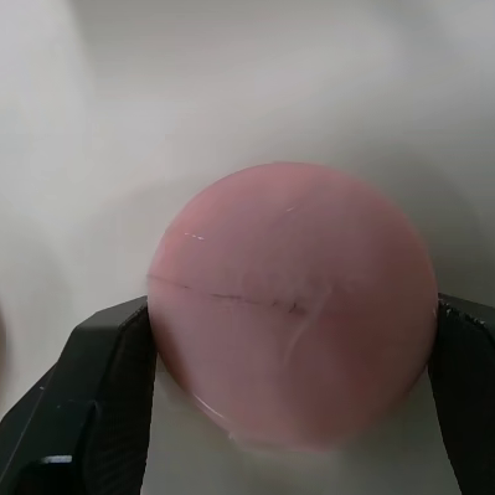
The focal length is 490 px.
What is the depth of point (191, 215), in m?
0.087
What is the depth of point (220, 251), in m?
0.084
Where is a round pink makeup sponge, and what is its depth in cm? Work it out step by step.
Location: (292, 290)
Endpoints: (191, 200), (394, 404)
Apparent size = sqrt((394 - 191)**2 + (404 - 200)**2) = 288 px
Physical size ~ 4.9 cm
Distance = focal length * physical size / apparent size = 490 * 4.9 / 288 = 8.3 cm
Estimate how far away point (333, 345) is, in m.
0.079
